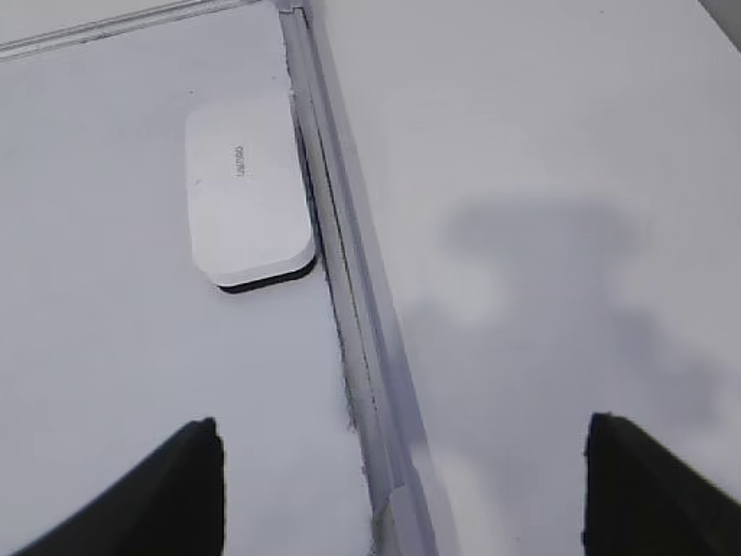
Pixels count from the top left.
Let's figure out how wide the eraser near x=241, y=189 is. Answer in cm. 6.3 centimeters
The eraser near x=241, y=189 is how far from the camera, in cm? 37.9 centimeters
